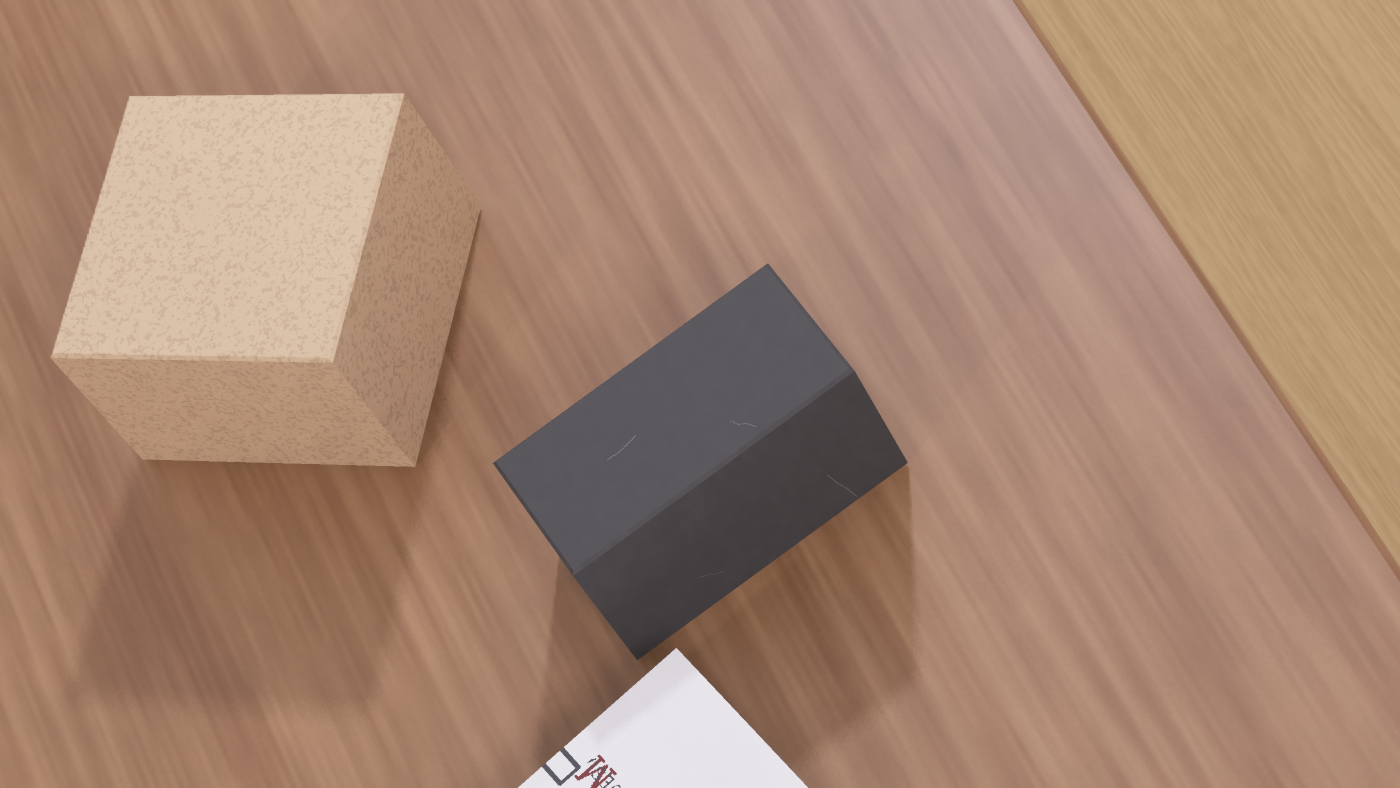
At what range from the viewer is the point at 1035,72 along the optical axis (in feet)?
3.105

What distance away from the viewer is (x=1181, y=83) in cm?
178.8

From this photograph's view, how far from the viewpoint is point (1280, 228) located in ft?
5.694

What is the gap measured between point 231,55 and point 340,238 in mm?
124

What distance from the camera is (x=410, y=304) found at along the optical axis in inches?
37.12

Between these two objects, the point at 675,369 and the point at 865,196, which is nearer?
the point at 675,369

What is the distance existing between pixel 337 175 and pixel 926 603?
17.0 centimetres

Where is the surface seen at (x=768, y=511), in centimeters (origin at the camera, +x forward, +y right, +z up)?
(88.9, 1.5, -2.6)

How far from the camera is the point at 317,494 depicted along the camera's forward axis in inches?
37.51

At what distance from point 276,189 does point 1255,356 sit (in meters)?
0.227

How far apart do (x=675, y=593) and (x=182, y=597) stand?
0.130m

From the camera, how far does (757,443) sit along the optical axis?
34.24 inches

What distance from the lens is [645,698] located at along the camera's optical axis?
0.873m

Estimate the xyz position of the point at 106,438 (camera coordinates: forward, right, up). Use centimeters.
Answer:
(98.1, -14.3, -1.1)

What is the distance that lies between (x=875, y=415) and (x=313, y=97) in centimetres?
15.9

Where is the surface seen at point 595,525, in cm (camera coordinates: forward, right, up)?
(87.1, -2.2, -2.8)

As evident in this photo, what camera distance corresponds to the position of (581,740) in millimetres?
873

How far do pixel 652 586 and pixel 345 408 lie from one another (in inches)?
3.54

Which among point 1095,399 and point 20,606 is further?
point 20,606

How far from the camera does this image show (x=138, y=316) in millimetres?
929
